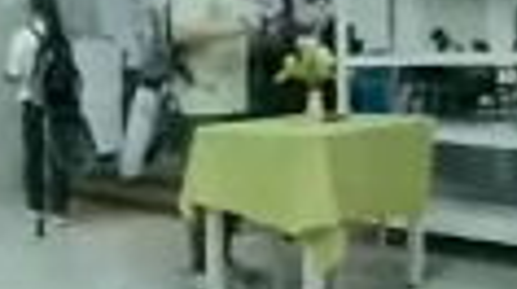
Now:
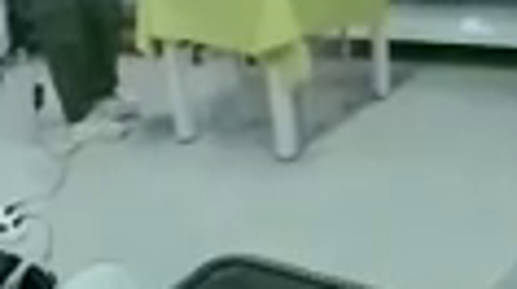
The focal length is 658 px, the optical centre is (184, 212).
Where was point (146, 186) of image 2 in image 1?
out of view
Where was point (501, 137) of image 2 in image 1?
out of view
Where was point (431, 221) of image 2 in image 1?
out of view
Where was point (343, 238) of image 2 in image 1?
out of view
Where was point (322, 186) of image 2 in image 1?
out of view
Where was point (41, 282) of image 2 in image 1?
out of view
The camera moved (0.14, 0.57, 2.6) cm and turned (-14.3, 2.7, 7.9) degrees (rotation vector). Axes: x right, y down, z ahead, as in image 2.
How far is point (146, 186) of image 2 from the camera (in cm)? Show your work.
Same point in image 1: out of view, so can't triangulate
Estimated depth ≈ 234.8 cm
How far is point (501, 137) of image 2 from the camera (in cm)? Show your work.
Same point in image 1: out of view, so can't triangulate
Estimated depth ≈ 225.0 cm
